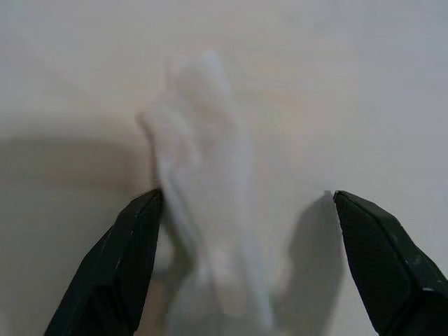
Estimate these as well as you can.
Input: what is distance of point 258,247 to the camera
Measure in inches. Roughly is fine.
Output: 4 in
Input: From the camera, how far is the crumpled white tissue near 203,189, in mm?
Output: 95 mm
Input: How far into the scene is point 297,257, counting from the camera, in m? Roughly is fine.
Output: 0.10 m
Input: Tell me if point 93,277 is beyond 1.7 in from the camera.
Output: yes
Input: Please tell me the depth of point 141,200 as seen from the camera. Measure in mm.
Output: 88 mm
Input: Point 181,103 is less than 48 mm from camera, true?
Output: no
